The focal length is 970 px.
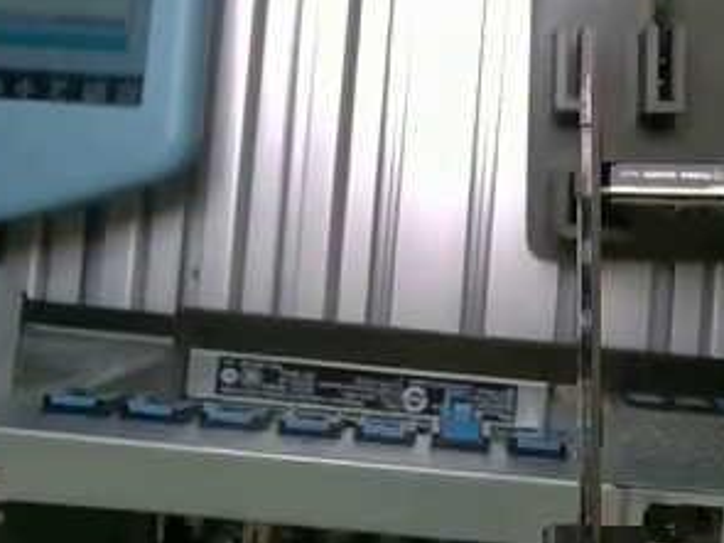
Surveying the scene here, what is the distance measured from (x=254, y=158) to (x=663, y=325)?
0.185 meters

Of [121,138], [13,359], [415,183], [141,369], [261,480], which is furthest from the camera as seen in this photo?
[415,183]

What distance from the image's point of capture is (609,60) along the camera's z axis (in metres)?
0.386

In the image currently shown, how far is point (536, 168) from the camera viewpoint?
395 mm

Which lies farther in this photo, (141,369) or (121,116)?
(121,116)

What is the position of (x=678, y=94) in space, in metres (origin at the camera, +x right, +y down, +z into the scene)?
(0.125, -0.070, 0.366)

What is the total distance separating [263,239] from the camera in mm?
411

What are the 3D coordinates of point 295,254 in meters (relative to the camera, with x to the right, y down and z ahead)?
(-0.026, -0.008, 0.409)

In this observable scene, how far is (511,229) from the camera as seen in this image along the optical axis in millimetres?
400

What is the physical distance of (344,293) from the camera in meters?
0.407

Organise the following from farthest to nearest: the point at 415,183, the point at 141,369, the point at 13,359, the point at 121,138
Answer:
the point at 415,183, the point at 121,138, the point at 141,369, the point at 13,359

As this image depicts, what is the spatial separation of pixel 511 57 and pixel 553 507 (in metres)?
0.221

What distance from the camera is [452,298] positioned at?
1.322 feet

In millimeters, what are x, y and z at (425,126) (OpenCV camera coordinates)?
(27, -61, 403)

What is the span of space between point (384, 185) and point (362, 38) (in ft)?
0.207

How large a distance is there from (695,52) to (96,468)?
0.912 feet

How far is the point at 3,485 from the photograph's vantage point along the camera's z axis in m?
0.250

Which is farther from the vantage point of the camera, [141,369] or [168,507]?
[141,369]

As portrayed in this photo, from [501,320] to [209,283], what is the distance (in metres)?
0.121

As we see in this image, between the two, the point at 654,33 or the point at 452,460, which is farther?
the point at 654,33

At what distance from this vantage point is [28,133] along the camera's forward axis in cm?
37.9

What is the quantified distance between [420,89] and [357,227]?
6.3cm

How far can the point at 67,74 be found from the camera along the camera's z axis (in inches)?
15.06
